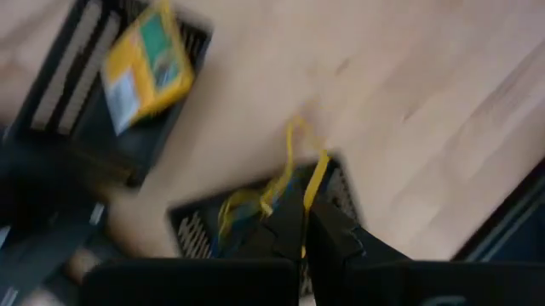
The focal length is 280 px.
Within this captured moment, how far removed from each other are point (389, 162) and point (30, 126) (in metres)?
0.336

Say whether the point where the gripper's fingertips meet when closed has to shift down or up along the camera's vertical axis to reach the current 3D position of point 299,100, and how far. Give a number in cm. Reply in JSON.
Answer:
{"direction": "up", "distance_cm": 7.7}

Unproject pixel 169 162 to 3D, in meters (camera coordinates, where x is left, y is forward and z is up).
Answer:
(0.107, 0.281, -0.007)

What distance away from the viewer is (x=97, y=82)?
270 millimetres

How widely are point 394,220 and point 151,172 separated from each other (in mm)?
261

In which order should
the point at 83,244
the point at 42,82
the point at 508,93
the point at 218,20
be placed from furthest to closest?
1. the point at 508,93
2. the point at 218,20
3. the point at 83,244
4. the point at 42,82

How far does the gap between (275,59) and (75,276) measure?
0.957ft

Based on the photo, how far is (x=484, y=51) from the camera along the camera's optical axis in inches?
12.00

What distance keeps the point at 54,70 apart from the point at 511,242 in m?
0.484

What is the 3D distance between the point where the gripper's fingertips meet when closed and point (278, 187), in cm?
17.2

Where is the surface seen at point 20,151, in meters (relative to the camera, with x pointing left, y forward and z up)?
(0.232, 0.248, 0.004)

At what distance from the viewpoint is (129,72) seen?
0.241m

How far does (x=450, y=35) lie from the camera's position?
302 millimetres

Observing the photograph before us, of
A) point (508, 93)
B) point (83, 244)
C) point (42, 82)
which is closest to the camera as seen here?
point (42, 82)

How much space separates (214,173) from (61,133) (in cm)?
14.7

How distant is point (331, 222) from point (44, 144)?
0.880 feet

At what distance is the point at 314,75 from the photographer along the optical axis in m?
0.292

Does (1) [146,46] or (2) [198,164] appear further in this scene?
(2) [198,164]

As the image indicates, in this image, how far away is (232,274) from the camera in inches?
1.38

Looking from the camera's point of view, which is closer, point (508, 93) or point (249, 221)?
point (249, 221)

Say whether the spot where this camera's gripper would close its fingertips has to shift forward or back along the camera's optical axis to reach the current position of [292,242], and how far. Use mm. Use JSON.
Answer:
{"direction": "back", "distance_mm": 44}

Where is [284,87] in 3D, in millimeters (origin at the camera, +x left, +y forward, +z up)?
(-10, 289, 71)

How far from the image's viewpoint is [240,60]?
28.6 centimetres

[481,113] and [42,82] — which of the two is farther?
[481,113]

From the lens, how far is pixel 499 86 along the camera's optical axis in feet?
1.004

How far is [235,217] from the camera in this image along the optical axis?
0.275 meters

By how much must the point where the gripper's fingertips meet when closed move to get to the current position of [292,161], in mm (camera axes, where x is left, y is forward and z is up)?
(-8, 180, 13)
